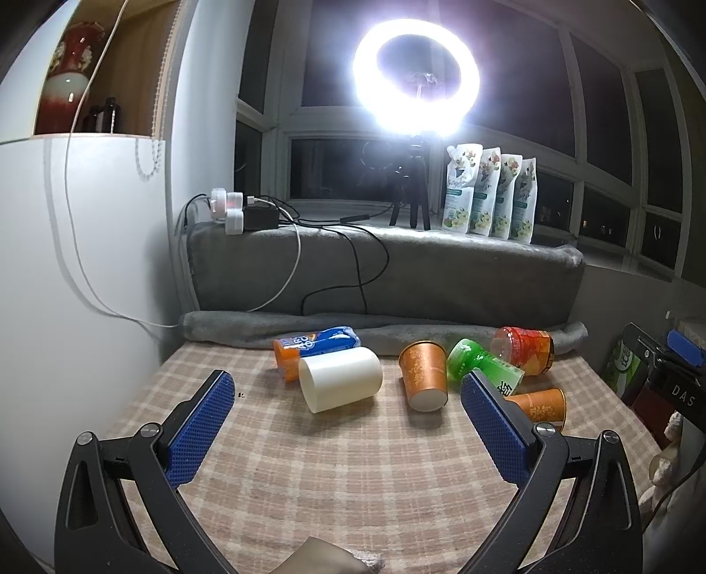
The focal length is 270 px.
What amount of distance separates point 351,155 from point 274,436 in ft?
3.780

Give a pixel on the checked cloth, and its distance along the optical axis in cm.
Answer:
(331, 476), 24.3 cm

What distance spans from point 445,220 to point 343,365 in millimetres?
474

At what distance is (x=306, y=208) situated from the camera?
117.2 cm

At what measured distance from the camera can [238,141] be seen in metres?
0.836

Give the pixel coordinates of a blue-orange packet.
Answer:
(316, 342)

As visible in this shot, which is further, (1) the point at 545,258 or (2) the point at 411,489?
(1) the point at 545,258

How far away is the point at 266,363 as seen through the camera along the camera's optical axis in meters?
0.422

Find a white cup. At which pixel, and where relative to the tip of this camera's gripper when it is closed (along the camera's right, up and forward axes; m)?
(340, 377), offset (-0.009, -0.066, 0.188)

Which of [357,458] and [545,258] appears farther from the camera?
[545,258]

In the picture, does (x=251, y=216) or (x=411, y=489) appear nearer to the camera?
(x=411, y=489)

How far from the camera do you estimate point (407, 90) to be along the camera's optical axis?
0.437 metres

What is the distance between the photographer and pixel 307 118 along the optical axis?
3.292 feet

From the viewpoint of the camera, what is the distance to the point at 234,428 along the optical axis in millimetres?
289

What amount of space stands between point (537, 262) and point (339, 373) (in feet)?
1.411

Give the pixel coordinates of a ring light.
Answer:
(414, 79)

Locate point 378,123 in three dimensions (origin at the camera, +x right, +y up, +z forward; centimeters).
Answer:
(13.1, 74.0, 101.3)

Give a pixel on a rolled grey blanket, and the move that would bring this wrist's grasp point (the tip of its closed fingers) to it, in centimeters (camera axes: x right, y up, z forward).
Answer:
(384, 331), offset (6.0, -2.9, 32.3)

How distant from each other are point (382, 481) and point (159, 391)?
0.340 metres

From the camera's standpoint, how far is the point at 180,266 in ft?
1.550

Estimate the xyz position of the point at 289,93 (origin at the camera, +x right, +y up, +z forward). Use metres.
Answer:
(-0.263, 0.886, 0.941)

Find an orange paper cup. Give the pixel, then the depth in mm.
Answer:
[423,368], 341 mm

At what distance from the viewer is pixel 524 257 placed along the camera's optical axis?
0.438 m
